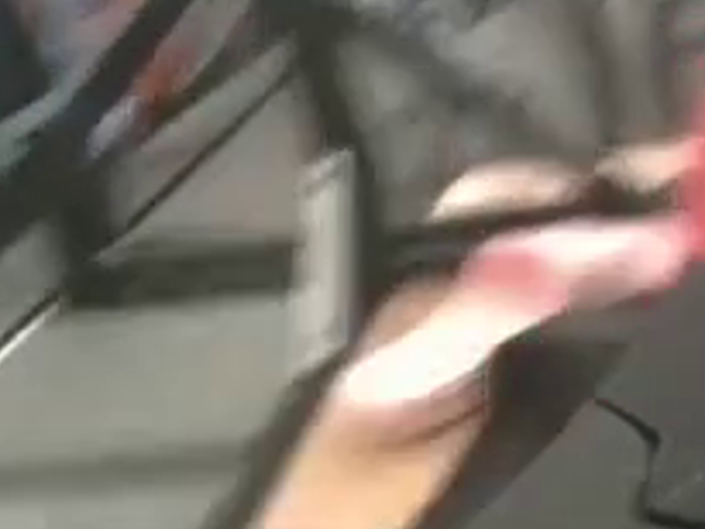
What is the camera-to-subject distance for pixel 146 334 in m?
2.886

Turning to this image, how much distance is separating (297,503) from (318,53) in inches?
12.22

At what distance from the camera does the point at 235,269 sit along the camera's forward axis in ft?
3.101

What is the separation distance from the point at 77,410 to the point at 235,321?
1.261ft

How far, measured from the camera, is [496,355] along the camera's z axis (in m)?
0.610

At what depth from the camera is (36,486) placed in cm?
243.6

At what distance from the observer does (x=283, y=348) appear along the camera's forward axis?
8.602ft

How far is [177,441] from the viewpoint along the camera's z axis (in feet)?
7.910

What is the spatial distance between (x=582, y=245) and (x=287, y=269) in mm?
285

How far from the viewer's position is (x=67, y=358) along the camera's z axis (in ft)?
9.518

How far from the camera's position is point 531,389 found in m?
0.608

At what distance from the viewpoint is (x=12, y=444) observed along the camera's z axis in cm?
260.8

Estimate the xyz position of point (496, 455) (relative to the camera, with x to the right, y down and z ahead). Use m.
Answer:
(0.076, 0.099, 0.595)

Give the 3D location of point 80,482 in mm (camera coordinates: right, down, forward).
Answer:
(-491, 406, 2394)

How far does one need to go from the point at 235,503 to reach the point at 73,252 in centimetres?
34.2

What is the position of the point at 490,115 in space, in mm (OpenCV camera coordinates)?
(96, -105, 789)

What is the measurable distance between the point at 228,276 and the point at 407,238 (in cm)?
14.7
